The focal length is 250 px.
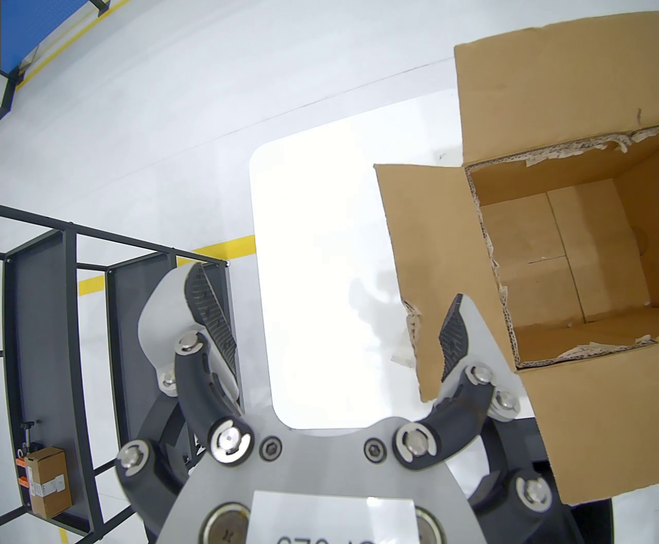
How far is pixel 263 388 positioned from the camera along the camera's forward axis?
3.660ft

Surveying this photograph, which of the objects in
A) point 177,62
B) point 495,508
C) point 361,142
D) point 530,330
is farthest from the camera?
point 177,62

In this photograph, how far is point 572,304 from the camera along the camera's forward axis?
36.2cm

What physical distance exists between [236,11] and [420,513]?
2.288m

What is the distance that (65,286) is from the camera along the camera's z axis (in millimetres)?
575

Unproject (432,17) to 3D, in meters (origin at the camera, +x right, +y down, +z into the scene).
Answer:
(0.564, -1.297, 1.125)

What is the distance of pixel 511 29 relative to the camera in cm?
102.2

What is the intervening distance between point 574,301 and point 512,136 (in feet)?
0.958

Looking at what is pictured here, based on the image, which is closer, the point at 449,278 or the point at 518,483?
the point at 518,483

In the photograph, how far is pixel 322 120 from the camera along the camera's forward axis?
1.209 m

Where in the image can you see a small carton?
[47,480]

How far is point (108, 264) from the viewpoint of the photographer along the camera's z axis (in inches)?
58.16

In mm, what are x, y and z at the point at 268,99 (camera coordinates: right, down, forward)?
(-279, -963, 1301)

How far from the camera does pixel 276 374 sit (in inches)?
18.79

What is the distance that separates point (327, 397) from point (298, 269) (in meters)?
0.246

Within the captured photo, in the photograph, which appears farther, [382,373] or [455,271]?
[382,373]

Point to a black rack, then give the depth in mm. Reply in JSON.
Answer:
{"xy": [51, 335], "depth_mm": 600}

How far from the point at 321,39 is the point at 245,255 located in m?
1.239

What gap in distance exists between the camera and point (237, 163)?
4.243ft
